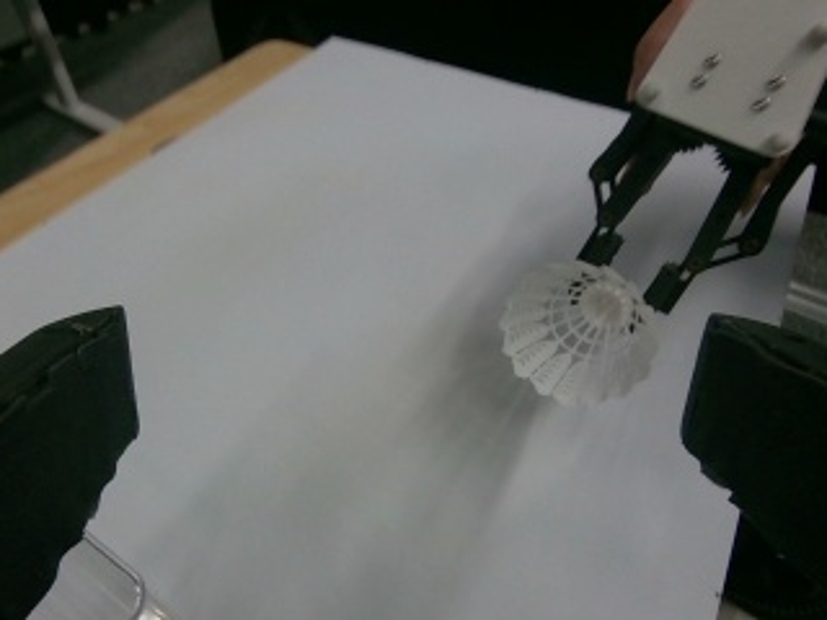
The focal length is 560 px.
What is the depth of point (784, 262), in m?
0.400
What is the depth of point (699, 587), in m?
0.261
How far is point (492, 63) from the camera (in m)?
0.878
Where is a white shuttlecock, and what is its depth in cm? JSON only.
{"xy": [580, 316], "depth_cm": 27.3}
